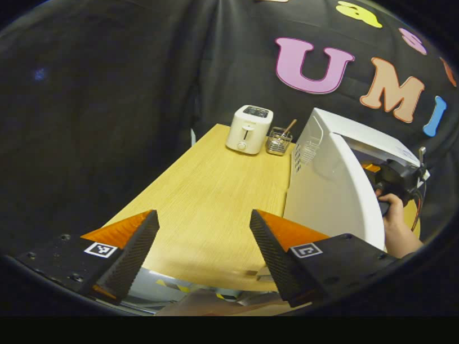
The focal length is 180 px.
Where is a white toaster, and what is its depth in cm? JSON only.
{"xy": [249, 129], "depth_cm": 59.1}
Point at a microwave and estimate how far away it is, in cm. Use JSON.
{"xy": [335, 166], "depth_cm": 25.3}
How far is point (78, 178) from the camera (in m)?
0.419
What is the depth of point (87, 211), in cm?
46.7
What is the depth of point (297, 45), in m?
0.562
